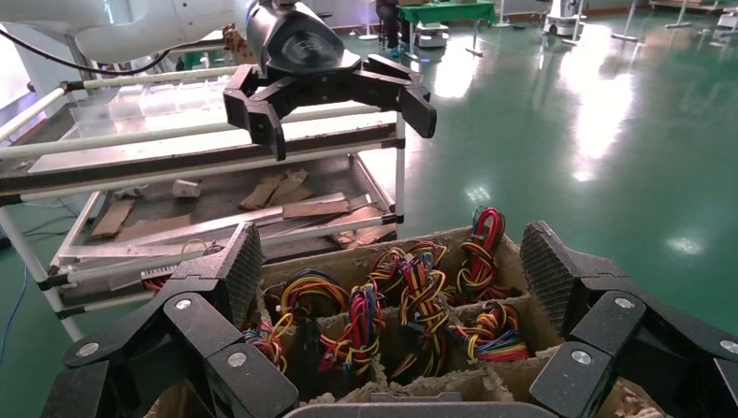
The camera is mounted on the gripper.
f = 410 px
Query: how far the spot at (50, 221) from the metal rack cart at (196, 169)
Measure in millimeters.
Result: 1803 mm
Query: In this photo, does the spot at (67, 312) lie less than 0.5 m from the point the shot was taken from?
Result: No
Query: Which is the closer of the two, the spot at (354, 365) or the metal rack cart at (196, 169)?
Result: The spot at (354, 365)
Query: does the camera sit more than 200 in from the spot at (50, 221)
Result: No
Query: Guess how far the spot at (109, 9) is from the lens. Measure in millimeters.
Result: 430 mm
